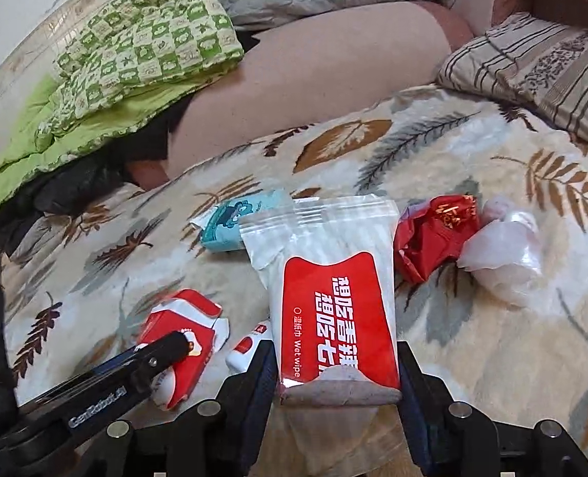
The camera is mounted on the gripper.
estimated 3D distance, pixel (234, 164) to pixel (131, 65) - 12.0 in
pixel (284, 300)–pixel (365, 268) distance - 1.3 in
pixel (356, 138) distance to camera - 16.3 in
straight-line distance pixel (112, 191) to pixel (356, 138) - 18.6 in
